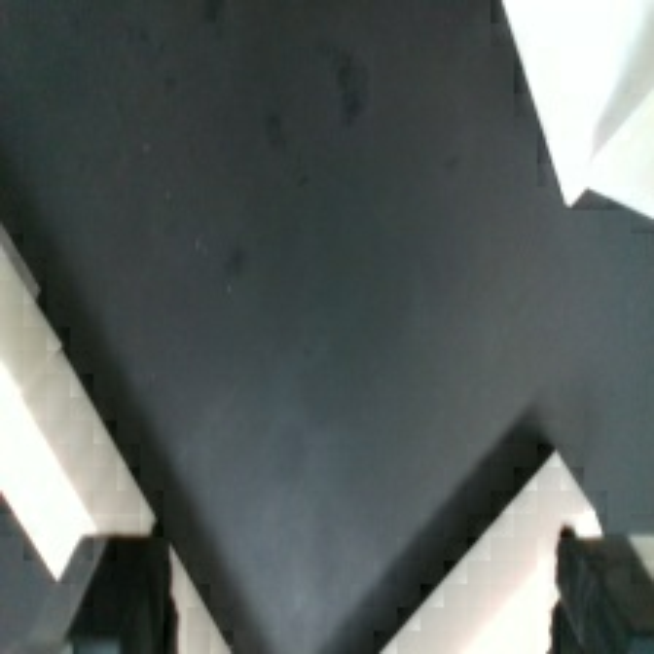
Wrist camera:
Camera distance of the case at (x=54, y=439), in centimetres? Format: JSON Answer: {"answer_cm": 17}
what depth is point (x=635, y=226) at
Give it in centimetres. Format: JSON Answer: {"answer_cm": 19}
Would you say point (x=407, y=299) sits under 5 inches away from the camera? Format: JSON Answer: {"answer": false}
